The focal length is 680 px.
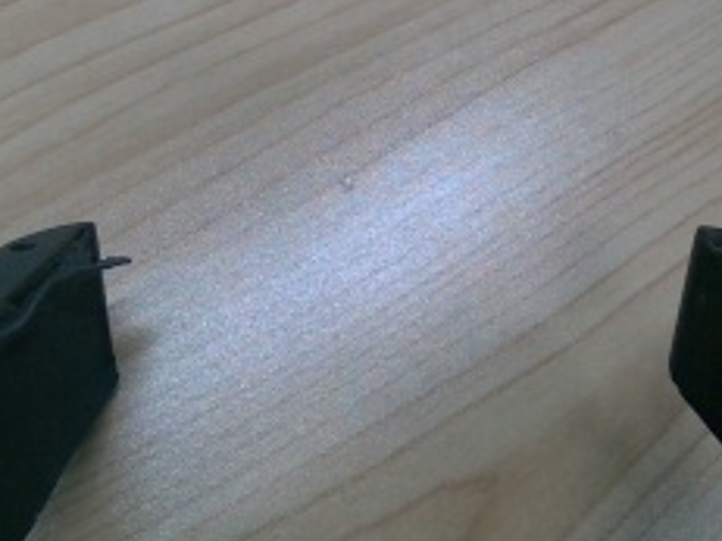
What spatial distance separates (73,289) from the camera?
80 millimetres

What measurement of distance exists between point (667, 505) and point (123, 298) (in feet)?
0.297

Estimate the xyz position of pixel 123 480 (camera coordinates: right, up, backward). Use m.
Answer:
(-0.033, -0.029, -0.095)

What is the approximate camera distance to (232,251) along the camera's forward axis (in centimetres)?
11.2

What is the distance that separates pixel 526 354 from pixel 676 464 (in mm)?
29

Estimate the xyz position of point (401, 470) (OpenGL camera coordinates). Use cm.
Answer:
(0.6, -3.0, -10.1)

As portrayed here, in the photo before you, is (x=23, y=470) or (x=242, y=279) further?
(x=242, y=279)

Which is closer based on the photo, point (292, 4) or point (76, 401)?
point (76, 401)

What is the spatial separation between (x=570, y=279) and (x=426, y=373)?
0.032 meters

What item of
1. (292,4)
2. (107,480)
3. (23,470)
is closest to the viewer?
(23,470)

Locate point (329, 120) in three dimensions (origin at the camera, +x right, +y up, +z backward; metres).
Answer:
(-0.006, 0.028, -0.126)

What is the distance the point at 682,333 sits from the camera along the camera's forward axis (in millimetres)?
95

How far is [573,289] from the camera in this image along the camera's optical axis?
119 mm

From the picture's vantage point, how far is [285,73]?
0.423 ft

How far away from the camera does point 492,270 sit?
0.118 meters

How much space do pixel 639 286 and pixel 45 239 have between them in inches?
3.82

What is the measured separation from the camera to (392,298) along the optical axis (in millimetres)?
113

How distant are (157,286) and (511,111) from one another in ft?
0.247

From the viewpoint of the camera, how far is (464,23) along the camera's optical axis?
142mm

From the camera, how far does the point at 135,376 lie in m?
0.101

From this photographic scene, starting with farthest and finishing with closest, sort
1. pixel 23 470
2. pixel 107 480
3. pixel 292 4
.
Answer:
1. pixel 292 4
2. pixel 107 480
3. pixel 23 470

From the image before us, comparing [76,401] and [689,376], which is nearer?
[76,401]

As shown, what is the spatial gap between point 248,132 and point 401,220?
0.104 feet
